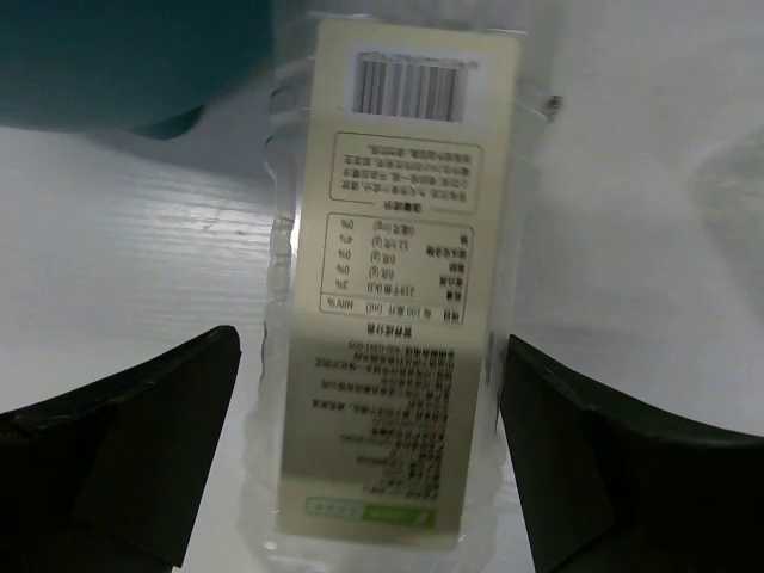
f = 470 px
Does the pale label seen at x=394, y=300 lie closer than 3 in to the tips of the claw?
yes

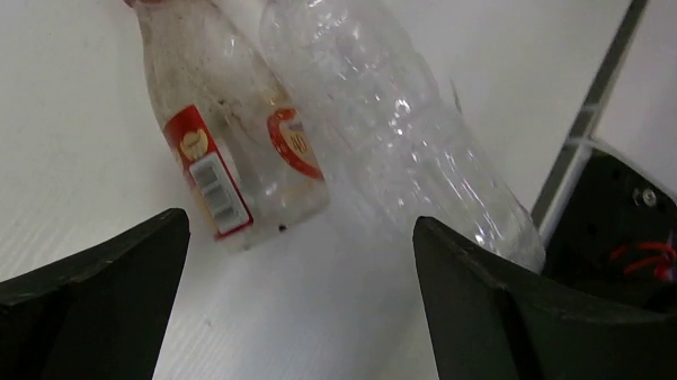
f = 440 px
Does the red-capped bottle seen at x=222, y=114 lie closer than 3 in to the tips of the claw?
yes

